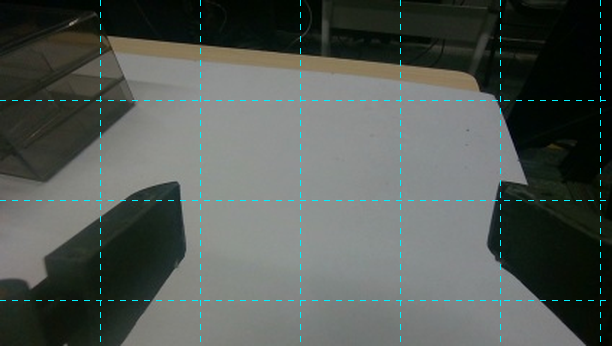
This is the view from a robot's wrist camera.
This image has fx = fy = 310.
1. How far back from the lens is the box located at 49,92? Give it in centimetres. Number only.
26.6
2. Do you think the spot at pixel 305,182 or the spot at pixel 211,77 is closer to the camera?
spot at pixel 305,182
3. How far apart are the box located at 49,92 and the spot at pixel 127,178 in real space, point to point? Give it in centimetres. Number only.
9.6
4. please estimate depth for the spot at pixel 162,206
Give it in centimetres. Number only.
7.6
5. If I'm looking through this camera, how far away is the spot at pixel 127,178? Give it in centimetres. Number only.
27.6
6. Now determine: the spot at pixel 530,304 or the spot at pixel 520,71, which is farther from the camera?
spot at pixel 520,71
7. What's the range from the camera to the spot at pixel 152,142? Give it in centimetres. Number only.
31.2
